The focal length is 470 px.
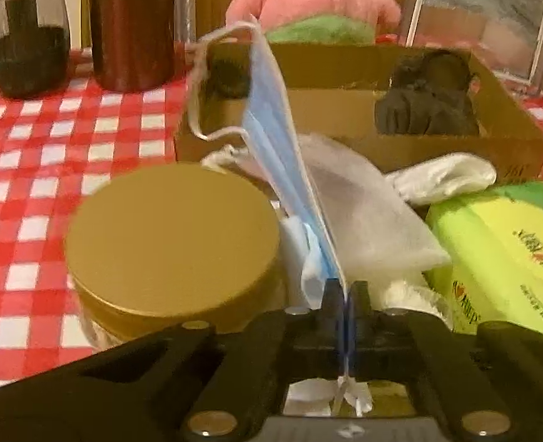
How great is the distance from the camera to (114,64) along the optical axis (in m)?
0.545

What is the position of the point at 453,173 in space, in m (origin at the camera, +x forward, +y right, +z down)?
(0.274, 0.112, -0.029)

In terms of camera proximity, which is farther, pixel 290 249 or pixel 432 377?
pixel 290 249

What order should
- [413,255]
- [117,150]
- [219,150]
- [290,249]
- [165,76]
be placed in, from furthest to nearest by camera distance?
[165,76] > [117,150] > [219,150] > [413,255] > [290,249]

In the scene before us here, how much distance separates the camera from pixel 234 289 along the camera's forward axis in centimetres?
17.2

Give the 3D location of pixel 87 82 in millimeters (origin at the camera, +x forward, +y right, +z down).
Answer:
(589, -258, -182)

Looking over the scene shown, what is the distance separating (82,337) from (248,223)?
18.4cm

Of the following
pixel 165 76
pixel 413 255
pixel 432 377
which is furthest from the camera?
pixel 165 76

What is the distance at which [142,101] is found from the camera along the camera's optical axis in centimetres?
55.4

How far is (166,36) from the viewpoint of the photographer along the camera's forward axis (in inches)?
21.95

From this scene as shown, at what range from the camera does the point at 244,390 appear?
73mm

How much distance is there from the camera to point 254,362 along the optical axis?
0.082 meters

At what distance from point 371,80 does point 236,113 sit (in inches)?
7.03

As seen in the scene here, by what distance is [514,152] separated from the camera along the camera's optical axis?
1.259 feet

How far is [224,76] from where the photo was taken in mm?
538

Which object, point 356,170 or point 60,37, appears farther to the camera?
point 60,37

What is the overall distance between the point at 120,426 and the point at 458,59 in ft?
1.920

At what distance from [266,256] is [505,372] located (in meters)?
0.120

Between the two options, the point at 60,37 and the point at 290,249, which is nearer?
the point at 290,249

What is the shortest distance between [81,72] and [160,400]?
64.2 centimetres

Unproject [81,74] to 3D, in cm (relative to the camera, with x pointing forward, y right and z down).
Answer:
(60.6, -27.9, -19.9)

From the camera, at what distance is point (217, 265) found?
181 millimetres

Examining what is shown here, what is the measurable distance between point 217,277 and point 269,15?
0.464 meters
